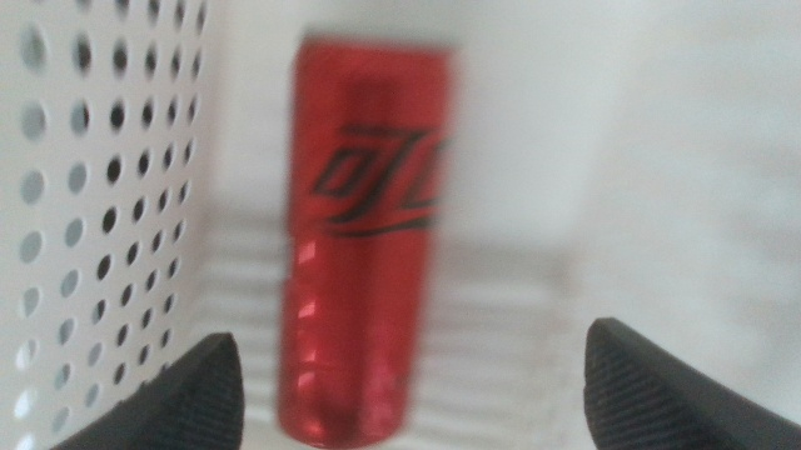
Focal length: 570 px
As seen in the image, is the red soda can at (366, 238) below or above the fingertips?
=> The red soda can at (366, 238) appears above the fingertips in the image.
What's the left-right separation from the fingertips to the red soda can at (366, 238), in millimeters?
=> Close to 16 mm to the left.
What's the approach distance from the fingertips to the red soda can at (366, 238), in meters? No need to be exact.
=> 0.08 m along the approach axis.
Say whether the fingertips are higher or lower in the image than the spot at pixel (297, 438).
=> In the image, the fingertips appear higher than the spot at pixel (297, 438).
